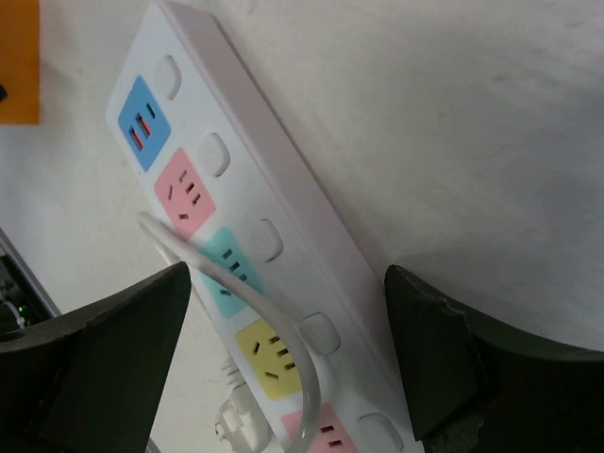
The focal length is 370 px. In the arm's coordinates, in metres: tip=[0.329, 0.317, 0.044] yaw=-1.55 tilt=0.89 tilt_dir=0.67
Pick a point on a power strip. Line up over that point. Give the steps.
Power strip: pixel (221, 172)
Going straight down, the gripper lands at: (286, 273)
Offset right in the picture ≈ -0.026 m
Offset up in the picture ≈ 0.040 m
Picture right, in the arm's axes = (cos(yaw), sin(yaw)) = (cos(-1.55), sin(-1.55)) = (0.021, -1.000)
Picture up, in the arm's axes = (-sin(yaw), cos(yaw)) = (1.000, 0.021)
Move = offset right * picture right + offset up * picture up = -0.026 * (0.021, -1.000) + 0.040 * (1.000, 0.021) = (0.039, 0.027) m
Goal = tip + move = (0.329, 0.317) + (0.039, 0.027) = (0.368, 0.344) m
Length of the move = sqrt(0.039^2 + 0.027^2) = 0.047 m
Lined up before the move (within 0.02 m)? 0.047 >= 0.02, so no
